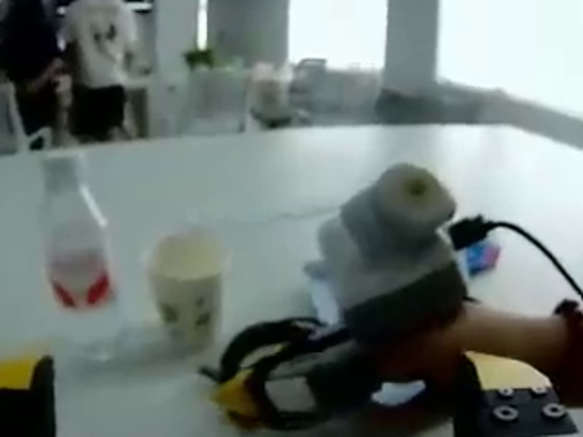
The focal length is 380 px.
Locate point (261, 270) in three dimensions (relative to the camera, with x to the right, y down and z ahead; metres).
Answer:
(-0.033, 0.060, 0.435)

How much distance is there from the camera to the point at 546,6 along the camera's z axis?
1.74 m

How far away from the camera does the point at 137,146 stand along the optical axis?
92.9 centimetres

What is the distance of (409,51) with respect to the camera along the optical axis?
2856 mm

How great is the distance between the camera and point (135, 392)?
252mm

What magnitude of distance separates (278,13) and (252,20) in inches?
26.80

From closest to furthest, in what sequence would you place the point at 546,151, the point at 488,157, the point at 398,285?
the point at 398,285, the point at 488,157, the point at 546,151

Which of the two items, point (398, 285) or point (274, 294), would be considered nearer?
point (398, 285)

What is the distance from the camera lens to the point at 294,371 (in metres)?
0.20

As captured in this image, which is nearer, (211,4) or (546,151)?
(546,151)

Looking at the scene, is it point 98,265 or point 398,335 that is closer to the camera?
point 398,335

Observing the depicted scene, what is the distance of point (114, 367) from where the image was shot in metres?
0.27

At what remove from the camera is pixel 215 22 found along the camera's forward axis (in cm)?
592.0

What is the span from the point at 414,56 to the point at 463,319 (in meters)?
3.12

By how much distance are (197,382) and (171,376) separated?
0.069 feet

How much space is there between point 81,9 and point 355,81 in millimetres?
2001

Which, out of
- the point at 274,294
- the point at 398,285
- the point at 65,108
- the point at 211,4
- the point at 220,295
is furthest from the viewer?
the point at 211,4

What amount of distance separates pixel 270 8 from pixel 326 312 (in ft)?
16.86

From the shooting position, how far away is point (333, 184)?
0.73 metres

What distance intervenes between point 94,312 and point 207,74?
6.845 feet

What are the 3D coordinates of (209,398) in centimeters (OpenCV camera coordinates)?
(-5.8, 13.6, 26.0)

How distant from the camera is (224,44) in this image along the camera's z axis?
228.07 inches

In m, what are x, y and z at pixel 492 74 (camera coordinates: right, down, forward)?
(1.421, -0.965, 2.260)
